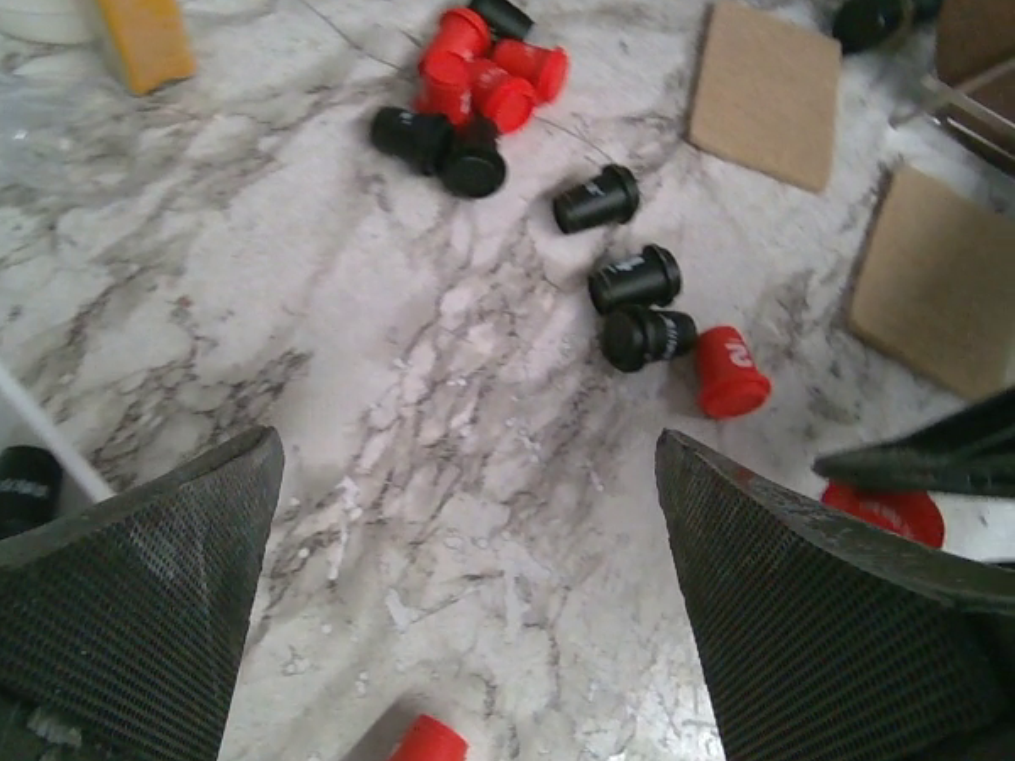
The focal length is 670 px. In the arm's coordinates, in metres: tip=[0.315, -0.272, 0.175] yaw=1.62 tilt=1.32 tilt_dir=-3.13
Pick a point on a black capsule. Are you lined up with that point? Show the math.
Black capsule: pixel (9, 487)
Spot straight below the gripper: (400, 558)
Error right in the picture ≈ -0.157 m
Error up in the picture ≈ 0.018 m
Picture right, in the arm's axes = (cos(yaw), sin(yaw)) = (cos(1.62), sin(1.62)) = (-0.049, 0.999)
Picture up, in the arm's axes = (-sin(yaw), cos(yaw)) = (-0.999, -0.049)
Move = error right * picture right + error up * picture up = -0.157 * (-0.049, 0.999) + 0.018 * (-0.999, -0.049) = (-0.010, -0.158) m
Goal = tip + move = (0.315, -0.272) + (-0.010, -0.158) = (0.305, -0.430) m
Length of the move = sqrt((-0.010)^2 + (-0.158)^2) = 0.158 m
Lined up (within 0.02 m)? 0.158 >= 0.02, so no
